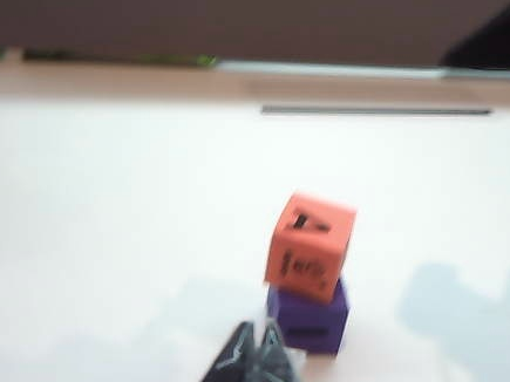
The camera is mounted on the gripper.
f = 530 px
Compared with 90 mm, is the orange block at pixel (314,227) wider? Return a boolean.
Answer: false
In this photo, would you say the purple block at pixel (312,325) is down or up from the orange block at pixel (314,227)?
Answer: down
